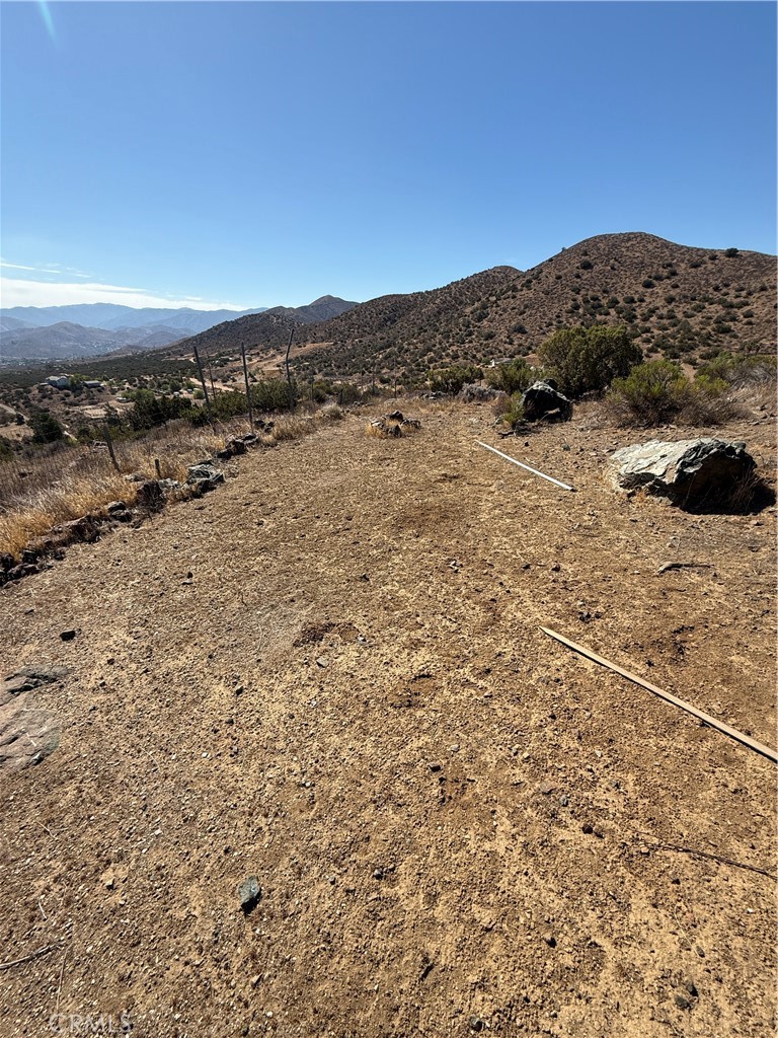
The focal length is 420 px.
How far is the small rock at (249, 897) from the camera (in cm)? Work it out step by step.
Edges: (247, 877), (250, 913)
Actual size ~ 10.4 cm
Size in the image = sqrt((250 - 247)**2 + (913 - 877)**2) = 36 px
Depth = focal length * actual size / size in the image = 420 * 10.4 / 36 = 121.3 cm
